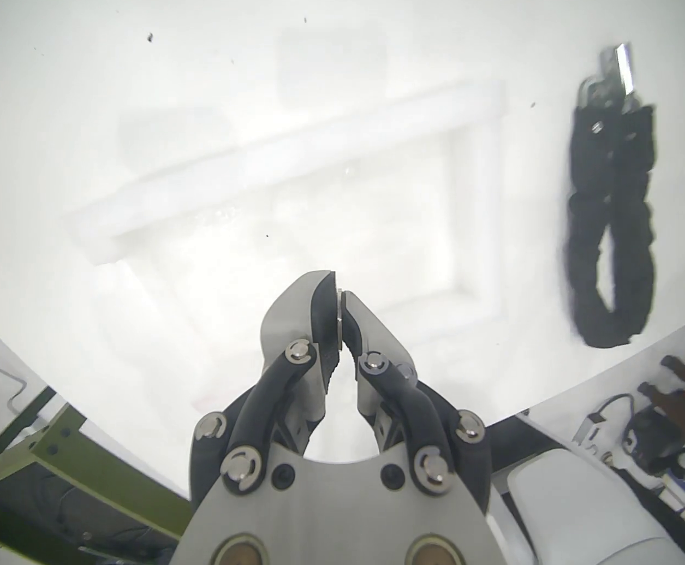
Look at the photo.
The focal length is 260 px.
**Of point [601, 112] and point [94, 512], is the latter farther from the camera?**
yep

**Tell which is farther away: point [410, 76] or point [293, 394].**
point [410, 76]

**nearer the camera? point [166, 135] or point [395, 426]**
point [395, 426]

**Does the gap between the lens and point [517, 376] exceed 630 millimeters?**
nope

